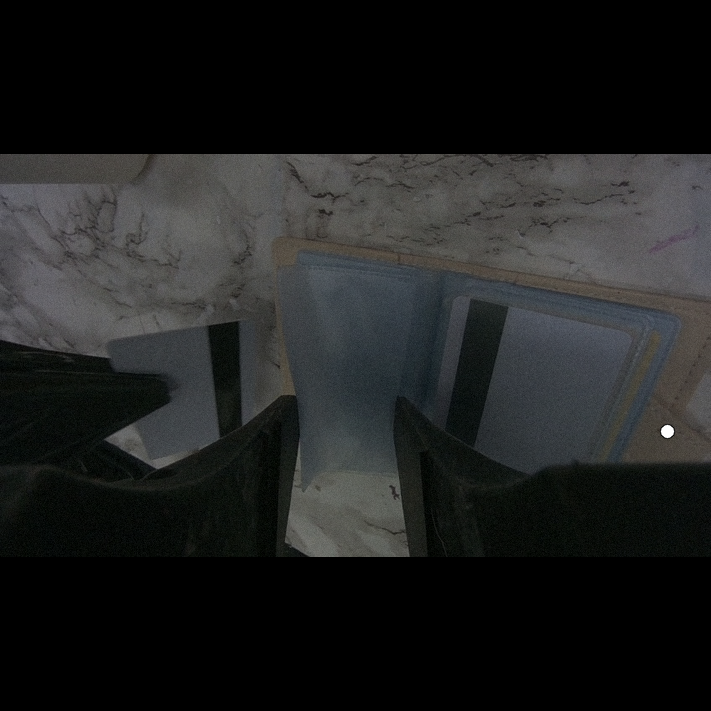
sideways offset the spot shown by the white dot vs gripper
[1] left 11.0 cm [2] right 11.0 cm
2
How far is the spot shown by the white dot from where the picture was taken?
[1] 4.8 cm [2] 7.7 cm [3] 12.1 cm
3
